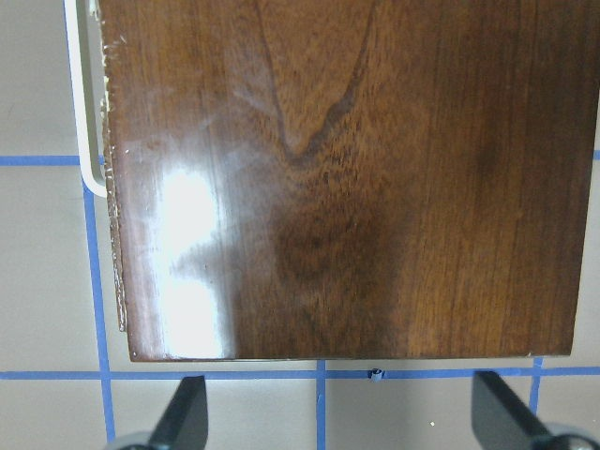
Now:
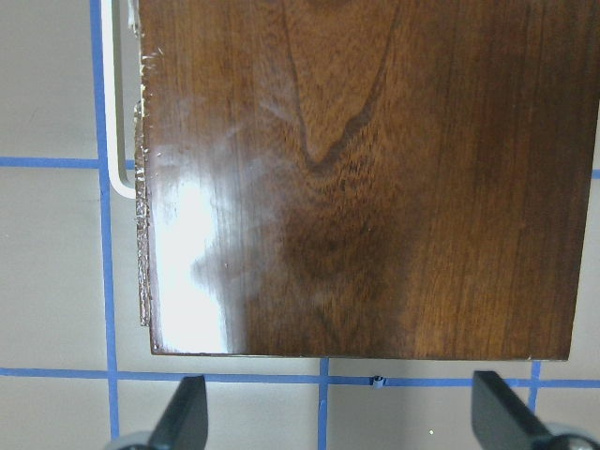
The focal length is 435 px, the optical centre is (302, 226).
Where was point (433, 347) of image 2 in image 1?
[427, 346]
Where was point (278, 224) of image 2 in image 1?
[258, 221]
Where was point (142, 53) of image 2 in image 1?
[104, 43]
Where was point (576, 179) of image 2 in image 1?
[576, 164]
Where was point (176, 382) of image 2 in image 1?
[171, 380]
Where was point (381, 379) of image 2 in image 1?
[379, 372]
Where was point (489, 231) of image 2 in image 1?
[484, 222]
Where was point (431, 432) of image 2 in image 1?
[432, 424]
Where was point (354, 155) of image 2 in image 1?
[337, 145]
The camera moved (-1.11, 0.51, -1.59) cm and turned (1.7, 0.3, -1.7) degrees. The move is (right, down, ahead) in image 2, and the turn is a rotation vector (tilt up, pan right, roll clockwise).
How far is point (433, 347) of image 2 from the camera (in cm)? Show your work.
Match in image 1: (427, 346)
Lens distortion: small
Corrected for the turn = (427, 346) rotated by (-1.7, -0.3, 1.7) degrees = (422, 363)
Disparity in y = 363 − 347 = 16 px
Pixels from centre = 363 − 226 = 137 px
Depth = (focal length × move down − pixels from centre × move ahead) / disparity = (435 × 0.51 − 137 × (-1.59)) / 16 = (221.85 − (-217.83)) / 16 = 439.68 / 16 = 27.5 cm
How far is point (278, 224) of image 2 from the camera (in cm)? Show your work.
Match in image 1: (258, 221)
Lens distortion: small
Corrected for the turn = (258, 221) rotated by (-1.7, -0.3, 1.7) degrees = (256, 233)
Disparity in x = 256 − 278 = -22 px
Pixels from centre = 256 − 302 = -46 px
Depth = (focal length × move right − pixels from centre × move ahead) / disparity = (435 × (-1.11) − (-46) × (-1.59)) / (-22) = (-482.85 − 73.14) / (-22) = -555.99 / (-22) = 25.3 cm
